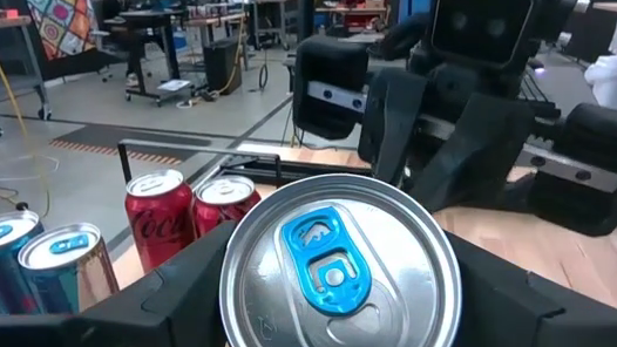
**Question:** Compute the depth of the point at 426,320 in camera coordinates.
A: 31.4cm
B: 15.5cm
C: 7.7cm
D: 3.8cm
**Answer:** C

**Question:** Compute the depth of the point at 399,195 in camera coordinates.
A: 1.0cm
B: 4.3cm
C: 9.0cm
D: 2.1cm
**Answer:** C

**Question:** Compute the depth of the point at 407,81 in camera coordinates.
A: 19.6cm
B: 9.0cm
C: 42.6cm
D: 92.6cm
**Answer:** A

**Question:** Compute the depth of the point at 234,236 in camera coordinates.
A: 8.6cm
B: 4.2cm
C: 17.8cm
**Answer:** A

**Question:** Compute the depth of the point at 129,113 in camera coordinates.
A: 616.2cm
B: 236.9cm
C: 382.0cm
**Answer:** C

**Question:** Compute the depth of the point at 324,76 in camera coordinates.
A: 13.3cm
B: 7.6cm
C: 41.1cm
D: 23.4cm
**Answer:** D

